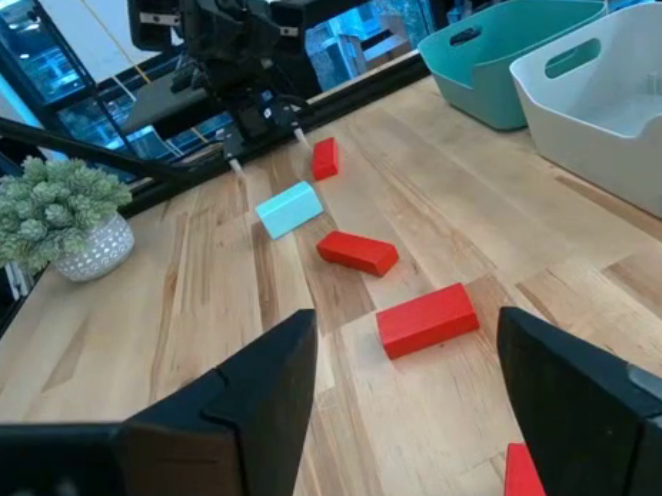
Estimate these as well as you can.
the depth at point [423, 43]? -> 57.7 cm
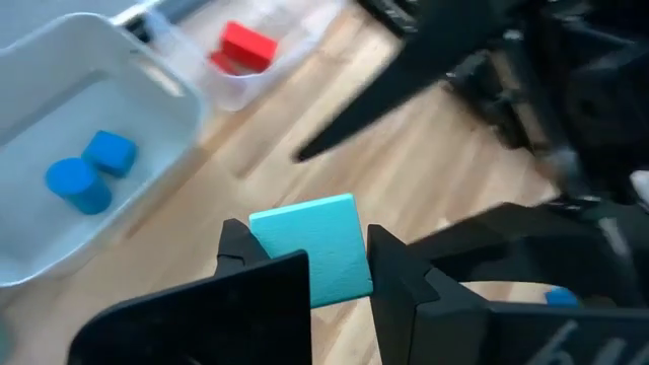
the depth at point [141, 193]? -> 26.7 cm
